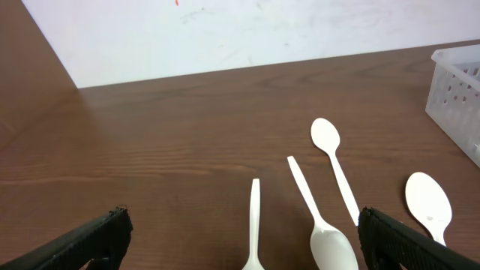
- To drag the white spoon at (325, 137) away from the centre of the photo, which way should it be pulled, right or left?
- Right
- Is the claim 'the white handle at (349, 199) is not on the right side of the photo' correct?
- No
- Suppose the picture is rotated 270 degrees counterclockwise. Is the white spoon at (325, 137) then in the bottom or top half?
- Bottom
